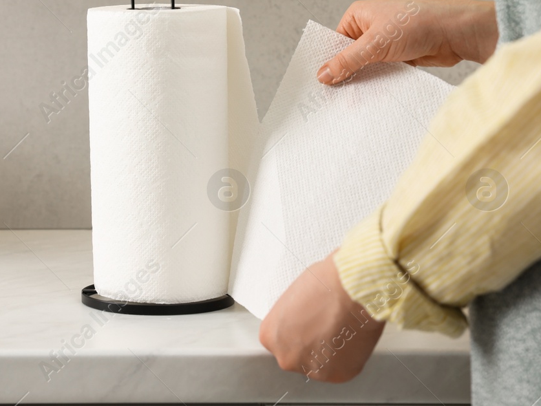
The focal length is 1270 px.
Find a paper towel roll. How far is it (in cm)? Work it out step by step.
Position in the image: (164, 147)
Endpoints: (158, 300), (170, 9)
Apparent size = √((170 − 158)² + (300 − 9)²) = 291 px
Actual size ≈ 20.3 cm
Distance = focal length × actual size / apparent size = 1270 × 20.3 / 291 = 88.6 cm
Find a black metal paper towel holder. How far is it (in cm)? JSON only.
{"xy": [92, 289], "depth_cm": 93.2}
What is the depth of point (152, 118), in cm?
87.3
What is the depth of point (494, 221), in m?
0.694
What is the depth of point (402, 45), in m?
0.914
